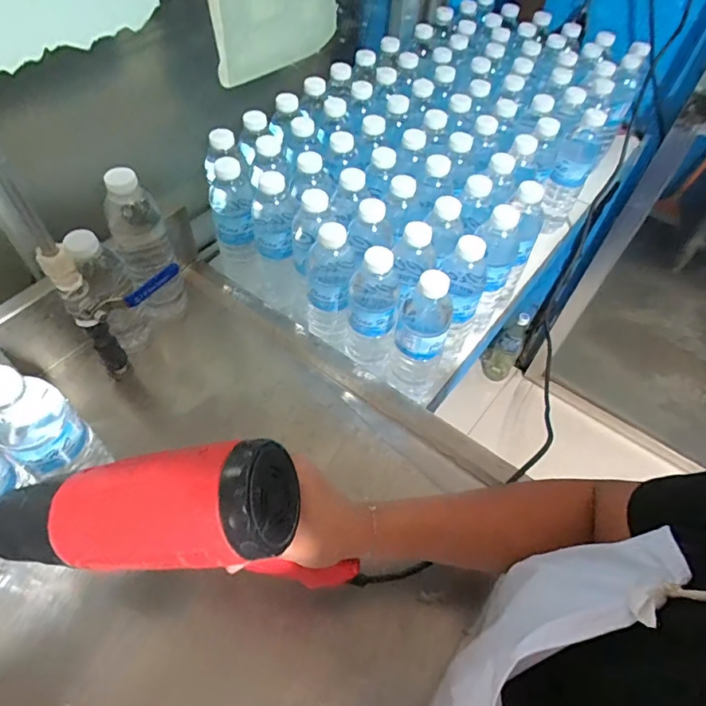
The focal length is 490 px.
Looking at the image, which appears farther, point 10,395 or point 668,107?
point 668,107

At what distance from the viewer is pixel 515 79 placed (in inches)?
31.23

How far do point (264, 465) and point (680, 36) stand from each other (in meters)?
0.971

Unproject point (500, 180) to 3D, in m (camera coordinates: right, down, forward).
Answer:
(0.196, -0.230, 0.655)

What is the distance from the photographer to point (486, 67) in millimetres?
791

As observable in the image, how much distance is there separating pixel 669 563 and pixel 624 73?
88.0cm

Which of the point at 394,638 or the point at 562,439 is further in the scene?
the point at 562,439

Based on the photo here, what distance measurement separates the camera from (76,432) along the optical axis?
0.433 metres

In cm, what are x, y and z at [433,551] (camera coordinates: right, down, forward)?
(6.6, 16.4, 40.4)

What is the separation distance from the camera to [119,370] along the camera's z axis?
607 mm

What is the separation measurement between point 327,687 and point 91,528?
29.6cm

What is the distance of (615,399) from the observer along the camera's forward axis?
5.585ft

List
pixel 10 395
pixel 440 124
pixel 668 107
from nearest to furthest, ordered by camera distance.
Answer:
pixel 10 395
pixel 440 124
pixel 668 107

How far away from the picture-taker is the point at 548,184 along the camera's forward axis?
30.63 inches

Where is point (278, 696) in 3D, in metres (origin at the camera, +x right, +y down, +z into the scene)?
(-0.070, 0.321, 0.458)

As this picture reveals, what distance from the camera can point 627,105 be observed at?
908 mm

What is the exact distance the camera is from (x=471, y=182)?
608 millimetres

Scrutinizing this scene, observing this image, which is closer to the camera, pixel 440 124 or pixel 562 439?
pixel 440 124

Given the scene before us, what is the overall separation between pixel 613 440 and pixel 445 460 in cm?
123.0

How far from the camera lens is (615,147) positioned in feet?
3.541

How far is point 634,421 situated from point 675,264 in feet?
2.702

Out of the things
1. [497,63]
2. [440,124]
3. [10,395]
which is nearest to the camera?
[10,395]

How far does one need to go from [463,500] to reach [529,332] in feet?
4.313
